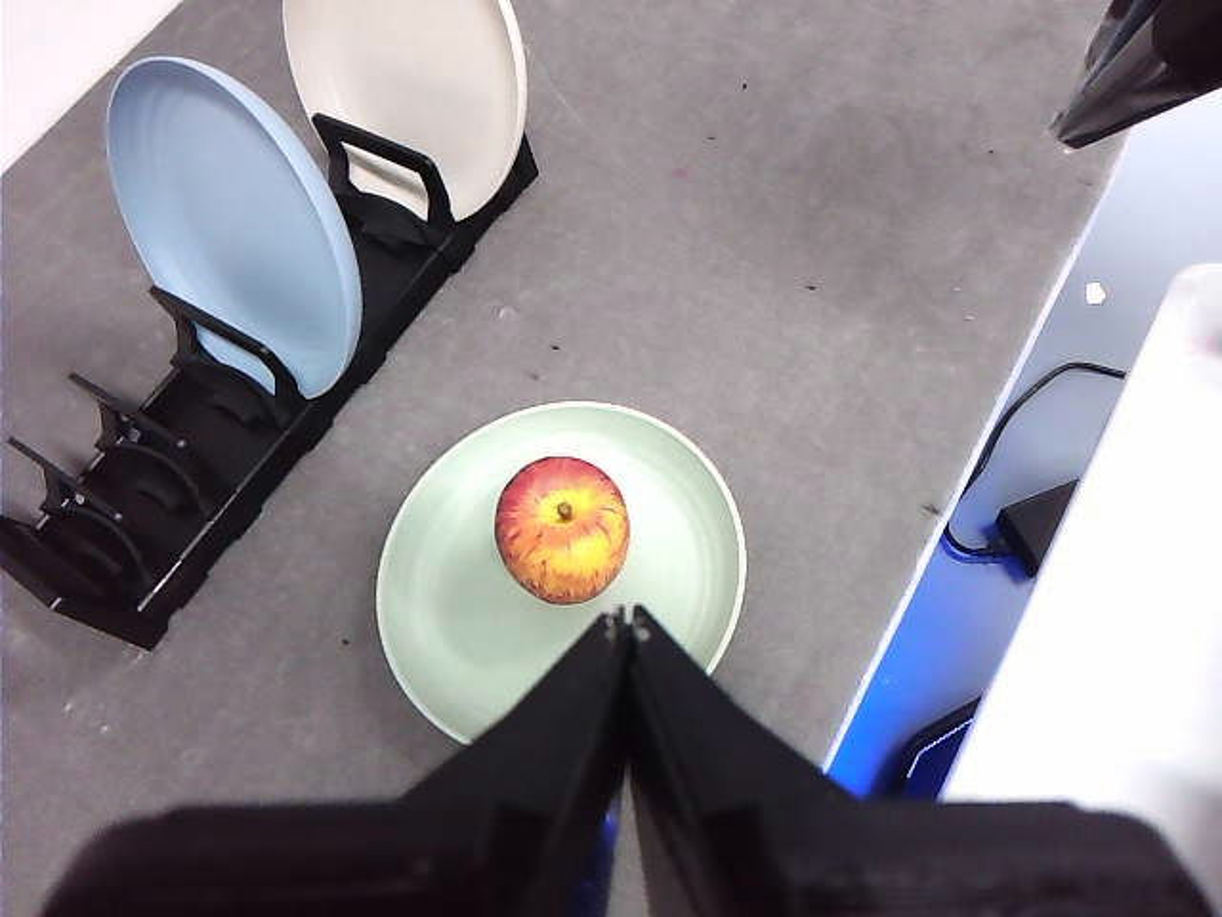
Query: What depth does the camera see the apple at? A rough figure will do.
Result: 42 centimeters.
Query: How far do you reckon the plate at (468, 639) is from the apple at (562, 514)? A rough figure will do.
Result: 11 centimeters.
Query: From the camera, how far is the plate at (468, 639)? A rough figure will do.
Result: 48 centimeters.
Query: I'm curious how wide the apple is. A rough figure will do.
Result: 7 centimeters.
